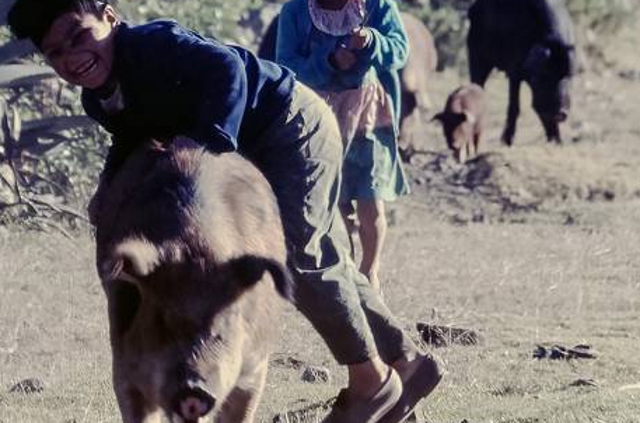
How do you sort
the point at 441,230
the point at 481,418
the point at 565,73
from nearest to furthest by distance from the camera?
the point at 481,418, the point at 441,230, the point at 565,73

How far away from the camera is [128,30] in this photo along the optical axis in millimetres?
9529

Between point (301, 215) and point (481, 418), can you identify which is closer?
point (301, 215)

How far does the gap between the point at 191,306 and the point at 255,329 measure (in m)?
0.52

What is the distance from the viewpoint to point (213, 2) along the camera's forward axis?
79.2ft

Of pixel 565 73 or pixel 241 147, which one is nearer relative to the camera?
pixel 241 147

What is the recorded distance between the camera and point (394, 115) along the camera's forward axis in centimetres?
1447

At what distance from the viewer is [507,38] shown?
89.8 feet

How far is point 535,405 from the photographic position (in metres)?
12.6

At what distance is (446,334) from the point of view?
14.5m

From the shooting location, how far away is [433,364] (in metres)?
11.1

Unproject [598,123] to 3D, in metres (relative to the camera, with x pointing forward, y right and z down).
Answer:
(28.34, 2.14, -0.67)

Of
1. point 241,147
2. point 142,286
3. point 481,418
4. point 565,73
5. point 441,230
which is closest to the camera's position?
point 142,286

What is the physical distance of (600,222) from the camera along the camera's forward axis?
67.7 feet

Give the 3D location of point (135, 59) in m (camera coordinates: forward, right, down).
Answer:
(9.40, -0.47, -0.39)

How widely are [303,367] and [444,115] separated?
10764 millimetres

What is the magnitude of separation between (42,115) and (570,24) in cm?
732

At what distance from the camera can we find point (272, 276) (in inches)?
348

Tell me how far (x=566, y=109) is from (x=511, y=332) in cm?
1150

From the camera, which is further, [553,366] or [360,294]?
[553,366]

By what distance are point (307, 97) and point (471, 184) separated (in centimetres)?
1233

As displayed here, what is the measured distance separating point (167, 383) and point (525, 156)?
15338mm

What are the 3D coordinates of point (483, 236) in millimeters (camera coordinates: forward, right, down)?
(19920, 885, 132)
